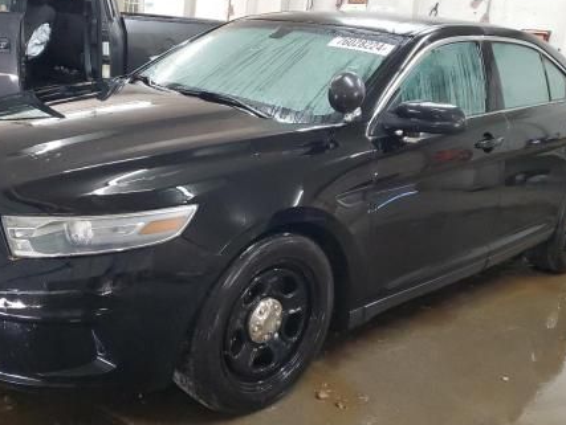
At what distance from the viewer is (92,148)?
2000 mm

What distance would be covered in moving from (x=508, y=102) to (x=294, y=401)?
1798mm

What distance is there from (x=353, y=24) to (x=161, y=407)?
1.81 metres

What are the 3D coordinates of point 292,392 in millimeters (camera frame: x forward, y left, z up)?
(2535, -35, -690)

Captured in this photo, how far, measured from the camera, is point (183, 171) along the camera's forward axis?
1967 millimetres

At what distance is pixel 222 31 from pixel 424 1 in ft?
20.8

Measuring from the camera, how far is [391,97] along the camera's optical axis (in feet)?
8.50

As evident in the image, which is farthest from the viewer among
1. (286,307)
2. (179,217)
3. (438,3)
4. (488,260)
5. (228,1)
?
(228,1)

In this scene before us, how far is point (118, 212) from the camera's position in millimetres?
1820

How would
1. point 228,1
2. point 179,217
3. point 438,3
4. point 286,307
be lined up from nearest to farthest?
point 179,217
point 286,307
point 438,3
point 228,1

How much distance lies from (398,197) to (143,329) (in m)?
1.16

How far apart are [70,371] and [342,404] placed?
1.09m

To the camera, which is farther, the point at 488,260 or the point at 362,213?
the point at 488,260

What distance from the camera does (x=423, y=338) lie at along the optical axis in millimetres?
3150

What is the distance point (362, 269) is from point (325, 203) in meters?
0.38

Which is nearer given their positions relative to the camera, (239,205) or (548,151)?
(239,205)

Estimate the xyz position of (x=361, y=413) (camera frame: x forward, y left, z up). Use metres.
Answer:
(2.47, -0.29, -0.75)

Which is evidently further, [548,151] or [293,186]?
[548,151]

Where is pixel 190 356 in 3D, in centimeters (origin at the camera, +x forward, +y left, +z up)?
(206, 29, -45)

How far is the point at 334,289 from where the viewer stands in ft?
8.37

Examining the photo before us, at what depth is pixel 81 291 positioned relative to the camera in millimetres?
1775

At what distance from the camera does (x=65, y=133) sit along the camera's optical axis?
211cm

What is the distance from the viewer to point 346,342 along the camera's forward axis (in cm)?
300
